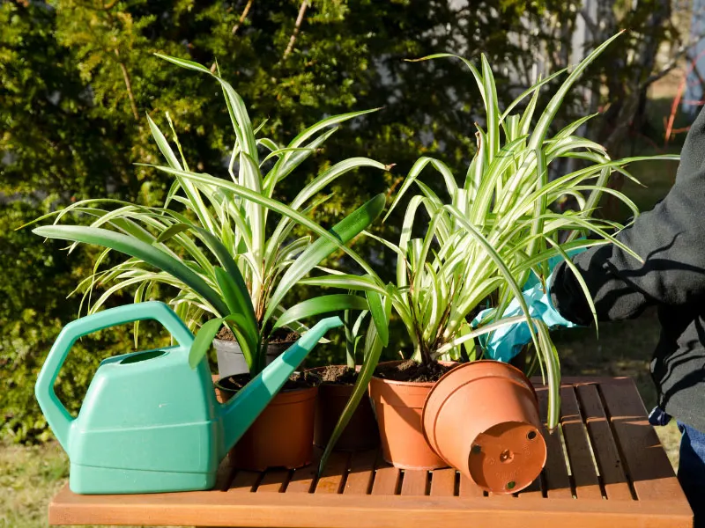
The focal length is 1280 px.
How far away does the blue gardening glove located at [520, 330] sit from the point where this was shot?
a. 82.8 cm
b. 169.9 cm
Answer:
b
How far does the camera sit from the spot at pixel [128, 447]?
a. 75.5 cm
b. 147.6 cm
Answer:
b
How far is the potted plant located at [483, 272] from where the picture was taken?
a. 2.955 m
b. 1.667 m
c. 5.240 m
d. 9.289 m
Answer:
b
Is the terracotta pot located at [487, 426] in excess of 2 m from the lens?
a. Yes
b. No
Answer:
b
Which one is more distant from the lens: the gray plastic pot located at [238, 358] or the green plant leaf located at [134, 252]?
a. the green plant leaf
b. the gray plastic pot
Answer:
b
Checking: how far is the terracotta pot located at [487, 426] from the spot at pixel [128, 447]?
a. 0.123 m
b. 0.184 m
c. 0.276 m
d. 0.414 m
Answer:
d
